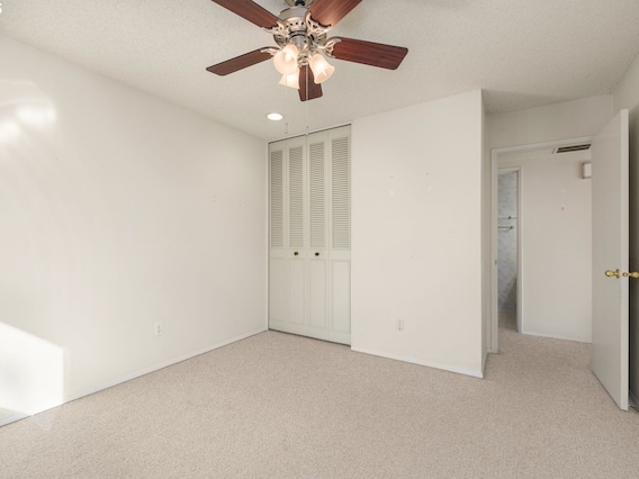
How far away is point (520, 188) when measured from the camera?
4.11 m

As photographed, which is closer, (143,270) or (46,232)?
(46,232)

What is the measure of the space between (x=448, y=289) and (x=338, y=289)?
3.90 feet

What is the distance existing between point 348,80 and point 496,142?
1.77 meters

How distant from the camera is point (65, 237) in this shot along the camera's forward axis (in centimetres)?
224

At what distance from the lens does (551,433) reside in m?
1.93

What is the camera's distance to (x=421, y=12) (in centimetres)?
181

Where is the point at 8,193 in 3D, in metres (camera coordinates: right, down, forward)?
(-1.94, -0.28, 1.98)

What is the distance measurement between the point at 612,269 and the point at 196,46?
3.23 meters

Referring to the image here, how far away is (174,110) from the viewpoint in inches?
117

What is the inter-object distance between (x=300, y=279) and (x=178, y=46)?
260cm

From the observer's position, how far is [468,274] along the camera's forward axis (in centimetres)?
280

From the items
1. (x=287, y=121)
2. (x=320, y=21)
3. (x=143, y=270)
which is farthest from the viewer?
(x=287, y=121)

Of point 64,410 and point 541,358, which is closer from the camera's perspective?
point 64,410

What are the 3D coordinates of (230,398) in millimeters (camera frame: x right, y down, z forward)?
(-639, 1138, 2309)

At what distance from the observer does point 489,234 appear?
339 cm

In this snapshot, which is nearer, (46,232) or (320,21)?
(320,21)

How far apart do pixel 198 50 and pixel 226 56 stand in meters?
0.18

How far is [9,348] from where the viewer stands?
77.2 inches

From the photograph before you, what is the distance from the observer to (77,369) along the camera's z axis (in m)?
2.28

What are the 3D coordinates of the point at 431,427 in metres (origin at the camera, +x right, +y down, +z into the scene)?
(0.67, 1.13, 1.98)

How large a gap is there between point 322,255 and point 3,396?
2.76 meters

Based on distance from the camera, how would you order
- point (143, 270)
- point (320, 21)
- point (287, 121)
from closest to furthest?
1. point (320, 21)
2. point (143, 270)
3. point (287, 121)
